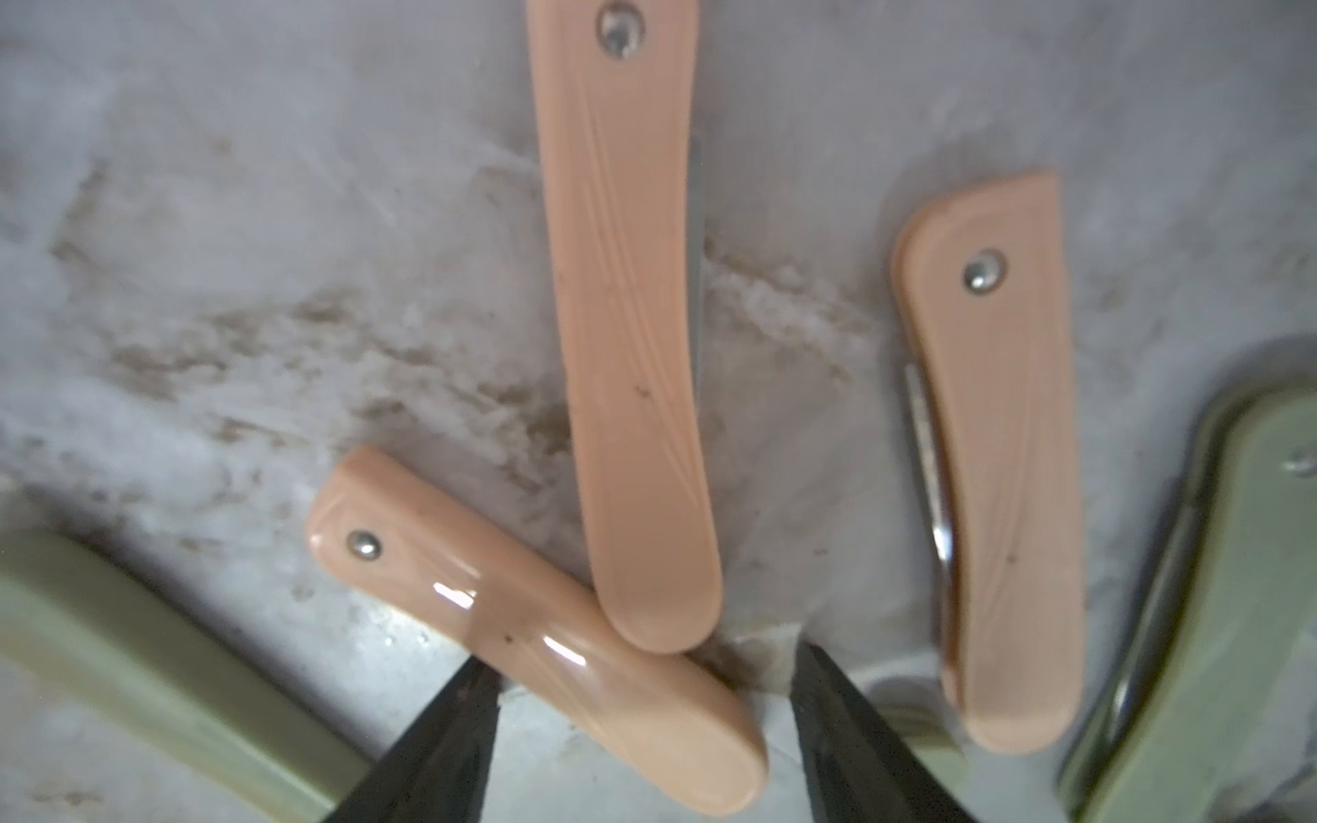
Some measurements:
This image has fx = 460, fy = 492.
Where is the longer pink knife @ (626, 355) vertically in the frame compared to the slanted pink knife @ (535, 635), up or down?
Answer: up
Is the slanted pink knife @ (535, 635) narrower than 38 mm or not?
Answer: yes
